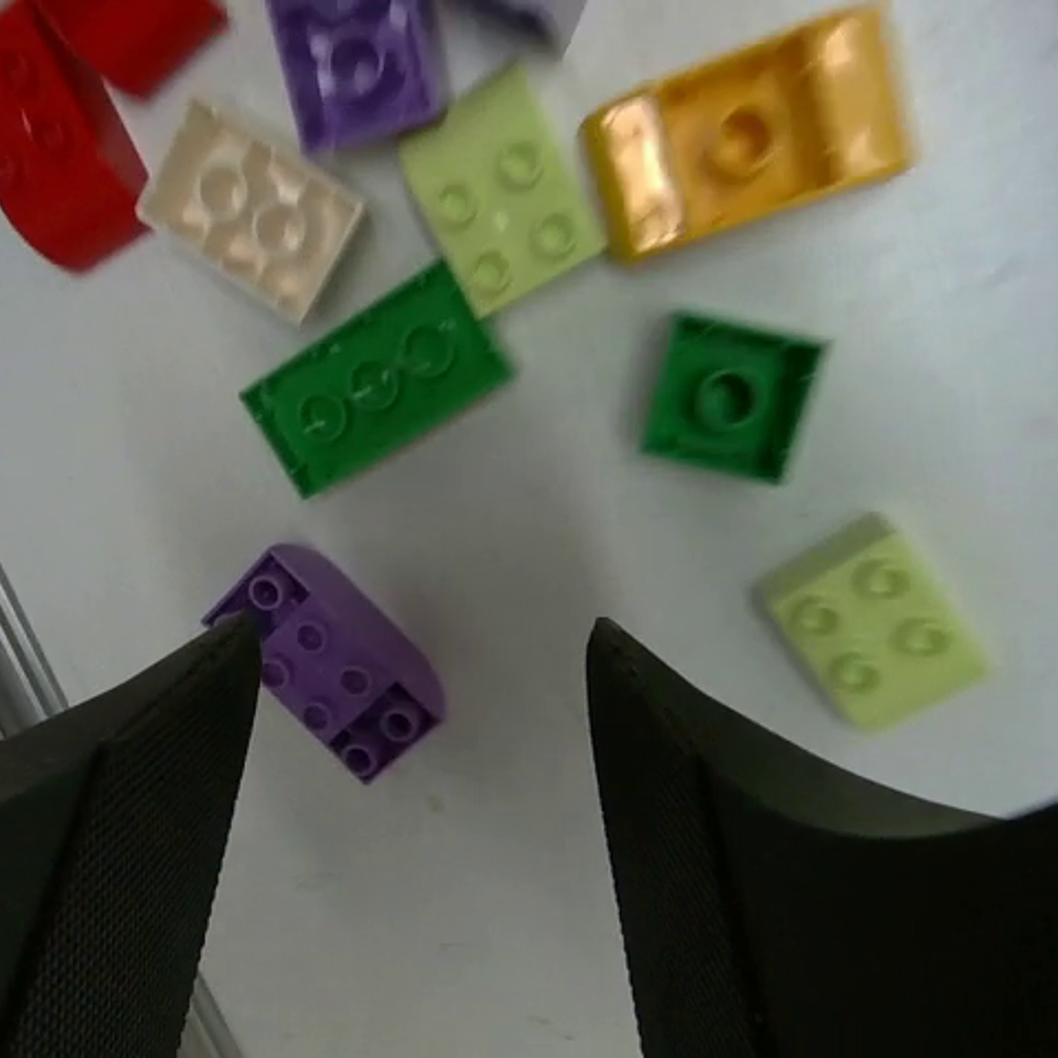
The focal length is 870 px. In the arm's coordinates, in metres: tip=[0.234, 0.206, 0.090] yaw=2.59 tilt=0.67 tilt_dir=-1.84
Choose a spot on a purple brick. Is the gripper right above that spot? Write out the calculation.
Purple brick: pixel (340, 666)
Where the gripper would land: (499, 531)
Gap right in the picture ≈ -0.038 m
Gap up in the picture ≈ -0.035 m
Picture right, in the arm's axes = (cos(yaw), sin(yaw)) = (cos(2.59), sin(2.59)) = (-0.852, 0.524)
Picture up, in the arm's axes = (-sin(yaw), cos(yaw)) = (-0.524, -0.852)
Move = gap right × picture right + gap up × picture up = -0.038 × (-0.852, 0.524) + (-0.035) × (-0.524, -0.852) = (0.051, 0.010) m
Goal = tip + move = (0.234, 0.206) + (0.051, 0.010) = (0.285, 0.216) m
Distance to move = √(0.051² + 0.010²) = 0.052 m
Lined up (within 0.02 m)? 0.052 ≥ 0.02, so no
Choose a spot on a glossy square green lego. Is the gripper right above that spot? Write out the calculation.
Glossy square green lego: pixel (497, 192)
Where the gripper would land: (499, 531)
Gap right in the picture ≈ 0.002 m
Gap up in the picture ≈ 0.080 m
Picture right, in the arm's axes = (cos(yaw), sin(yaw)) = (cos(2.59), sin(2.59)) = (-0.852, 0.524)
Picture up, in the arm's axes = (-sin(yaw), cos(yaw)) = (-0.524, -0.852)
Move = gap right × picture right + gap up × picture up = 0.002 × (-0.852, 0.524) + 0.080 × (-0.524, -0.852) = (-0.044, -0.067) m
Goal = tip + move = (0.234, 0.206) + (-0.044, -0.067) = (0.190, 0.139) m
Distance to move = √((-0.044)² + (-0.067)²) = 0.080 m
Lined up (within 0.02 m)? 0.080 ≥ 0.02, so no
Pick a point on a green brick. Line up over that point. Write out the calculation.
Green brick: pixel (732, 386)
Where the gripper would land: (499, 531)
Gap right in the picture ≈ 0.053 m
Gap up in the picture ≈ 0.040 m
Picture right, in the arm's axes = (cos(yaw), sin(yaw)) = (cos(2.59), sin(2.59)) = (-0.852, 0.524)
Picture up, in the arm's axes = (-sin(yaw), cos(yaw)) = (-0.524, -0.852)
Move = gap right × picture right + gap up × picture up = 0.053 × (-0.852, 0.524) + 0.040 × (-0.524, -0.852) = (-0.066, -0.006) m
Goal = tip + move = (0.234, 0.206) + (-0.066, -0.006) = (0.168, 0.200) m
Distance to move = √((-0.066)² + (-0.006)²) = 0.066 m
Lined up already (within 0.02 m)? 0.066 ≥ 0.02, so no
